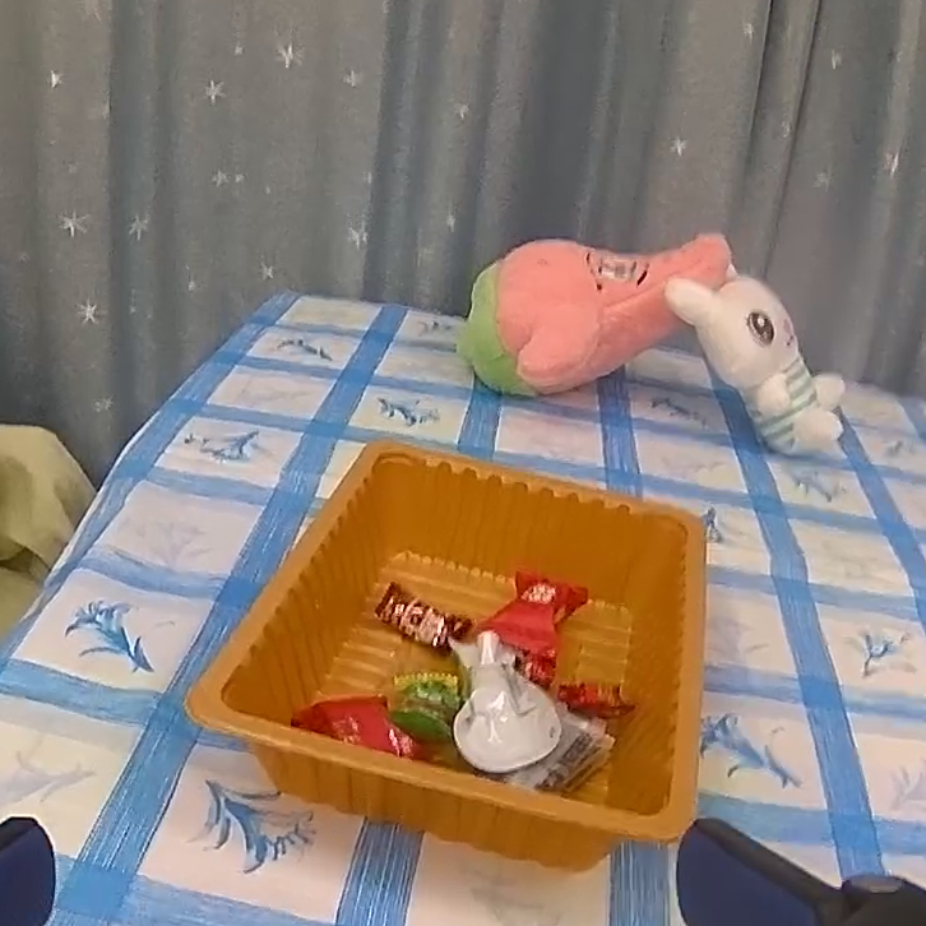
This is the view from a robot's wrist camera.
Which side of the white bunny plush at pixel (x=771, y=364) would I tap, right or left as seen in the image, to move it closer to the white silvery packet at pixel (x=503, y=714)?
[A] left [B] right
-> [B]
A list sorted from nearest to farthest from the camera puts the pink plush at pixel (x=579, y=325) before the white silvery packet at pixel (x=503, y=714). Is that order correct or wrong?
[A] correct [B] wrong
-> [B]
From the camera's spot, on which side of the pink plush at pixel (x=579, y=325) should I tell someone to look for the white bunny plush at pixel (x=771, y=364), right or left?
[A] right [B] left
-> [A]
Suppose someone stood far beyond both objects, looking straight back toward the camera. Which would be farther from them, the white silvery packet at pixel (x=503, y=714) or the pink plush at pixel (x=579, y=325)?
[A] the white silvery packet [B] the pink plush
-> [A]
